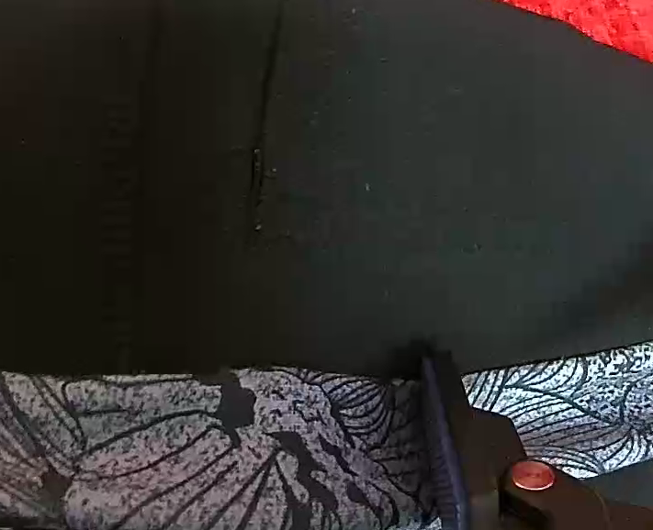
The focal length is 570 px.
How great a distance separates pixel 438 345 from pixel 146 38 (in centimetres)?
8.8

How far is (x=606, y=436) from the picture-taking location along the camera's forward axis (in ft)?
0.443

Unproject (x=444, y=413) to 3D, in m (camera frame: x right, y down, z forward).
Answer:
(0.021, 0.027, 0.097)

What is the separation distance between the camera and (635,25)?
0.217 meters

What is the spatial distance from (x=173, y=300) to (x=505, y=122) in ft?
0.263

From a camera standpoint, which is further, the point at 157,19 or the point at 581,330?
the point at 581,330

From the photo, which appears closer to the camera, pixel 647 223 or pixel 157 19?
pixel 157 19

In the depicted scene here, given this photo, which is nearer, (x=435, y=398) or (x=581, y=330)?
(x=435, y=398)

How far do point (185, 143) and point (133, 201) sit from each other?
0.015 meters

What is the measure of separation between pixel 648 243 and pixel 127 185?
0.121 m

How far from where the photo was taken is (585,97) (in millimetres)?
123

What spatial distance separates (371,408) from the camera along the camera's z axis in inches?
4.58

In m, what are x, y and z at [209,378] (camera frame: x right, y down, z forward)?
(-0.023, 0.022, 0.108)

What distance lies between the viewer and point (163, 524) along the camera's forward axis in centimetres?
7.5

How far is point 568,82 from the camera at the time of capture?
0.122 meters

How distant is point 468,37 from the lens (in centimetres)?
11.9

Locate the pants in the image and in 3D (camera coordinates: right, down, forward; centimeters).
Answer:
[168, 148], at (-3.1, -2.2, 10.5)

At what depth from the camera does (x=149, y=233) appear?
106 mm
